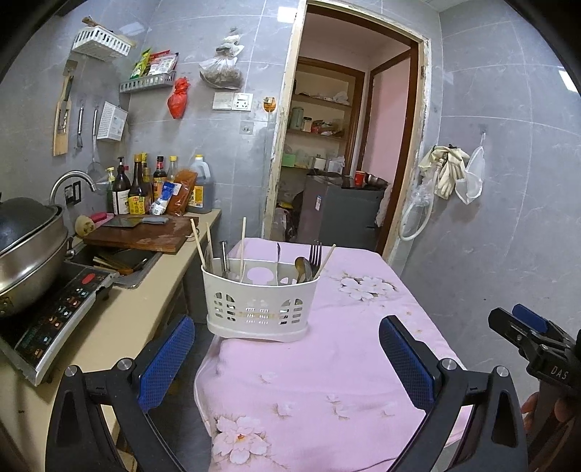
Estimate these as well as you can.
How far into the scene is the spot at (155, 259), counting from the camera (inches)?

Approximately 20.5 in.

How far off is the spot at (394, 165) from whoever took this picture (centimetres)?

Approximately 140.5 cm.

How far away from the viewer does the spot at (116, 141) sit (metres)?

Approximately 0.676 m.

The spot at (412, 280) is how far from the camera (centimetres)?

Approximately 112.2 cm.

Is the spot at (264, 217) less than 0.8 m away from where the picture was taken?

No.

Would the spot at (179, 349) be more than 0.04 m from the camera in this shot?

Yes.

